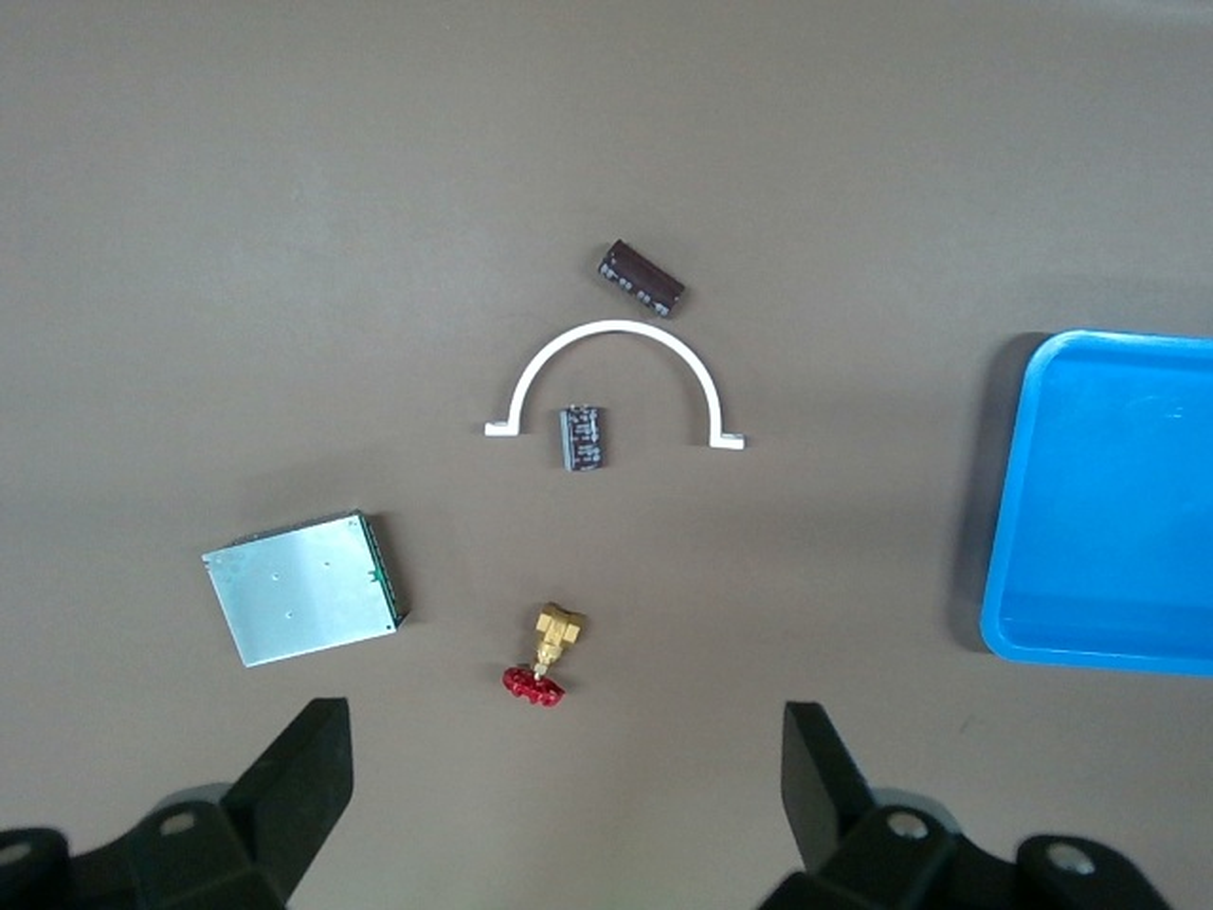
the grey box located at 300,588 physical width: 13cm.
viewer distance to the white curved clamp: 56cm.
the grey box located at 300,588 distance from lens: 57cm.
